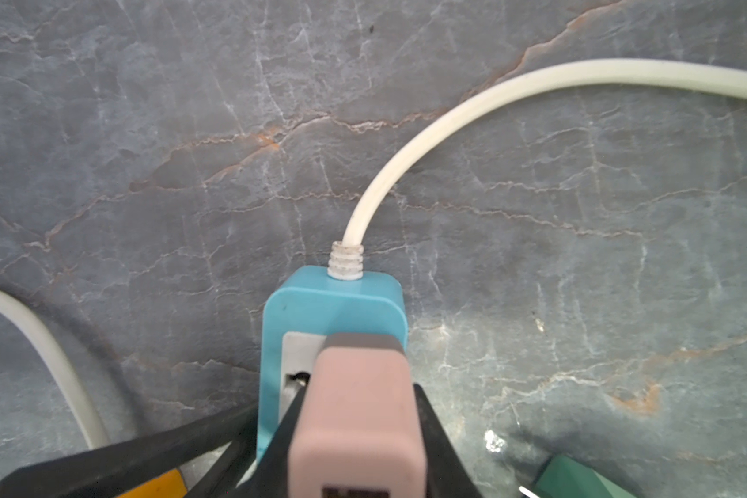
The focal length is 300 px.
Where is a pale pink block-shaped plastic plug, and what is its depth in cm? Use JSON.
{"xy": [356, 458], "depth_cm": 5.3}
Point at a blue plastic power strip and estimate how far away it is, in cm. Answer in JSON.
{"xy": [324, 306], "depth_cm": 9.8}
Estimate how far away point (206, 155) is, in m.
0.132
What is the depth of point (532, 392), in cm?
12.4
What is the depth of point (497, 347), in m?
0.124
